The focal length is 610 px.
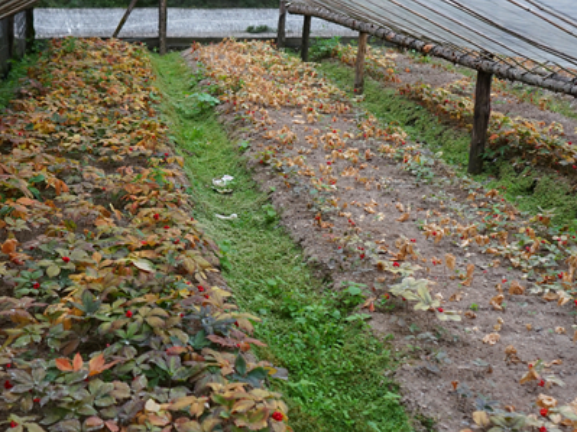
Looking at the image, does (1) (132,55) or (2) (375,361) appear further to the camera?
(1) (132,55)

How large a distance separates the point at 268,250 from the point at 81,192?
63.2 inches

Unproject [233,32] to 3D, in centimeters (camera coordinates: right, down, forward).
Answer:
(-131, -435, 1437)

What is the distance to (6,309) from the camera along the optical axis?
320cm

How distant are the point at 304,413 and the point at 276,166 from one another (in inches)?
139

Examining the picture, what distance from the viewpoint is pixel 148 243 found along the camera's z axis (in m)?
3.94

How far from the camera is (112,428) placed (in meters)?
2.53

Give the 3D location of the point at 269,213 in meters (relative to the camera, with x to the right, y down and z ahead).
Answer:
(-0.18, -0.03, 5.64)

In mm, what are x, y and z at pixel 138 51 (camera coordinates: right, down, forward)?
(-2821, -3090, 11208)

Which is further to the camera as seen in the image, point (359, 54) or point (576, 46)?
point (359, 54)

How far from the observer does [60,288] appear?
341 centimetres

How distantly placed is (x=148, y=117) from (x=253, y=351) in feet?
13.7

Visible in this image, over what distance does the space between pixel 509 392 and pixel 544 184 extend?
11.4 feet

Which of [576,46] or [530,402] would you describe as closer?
[530,402]

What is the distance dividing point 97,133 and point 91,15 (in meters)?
7.47

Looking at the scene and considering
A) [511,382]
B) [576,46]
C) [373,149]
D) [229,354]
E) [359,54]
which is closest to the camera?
[229,354]

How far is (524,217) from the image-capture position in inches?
231

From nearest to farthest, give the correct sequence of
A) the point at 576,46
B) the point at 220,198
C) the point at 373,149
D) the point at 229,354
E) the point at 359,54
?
1. the point at 229,354
2. the point at 576,46
3. the point at 220,198
4. the point at 373,149
5. the point at 359,54

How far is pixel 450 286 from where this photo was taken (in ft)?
15.2

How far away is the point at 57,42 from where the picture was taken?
10768mm

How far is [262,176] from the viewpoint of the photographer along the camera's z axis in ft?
21.3

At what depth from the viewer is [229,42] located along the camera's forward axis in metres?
13.2

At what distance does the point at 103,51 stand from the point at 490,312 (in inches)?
336
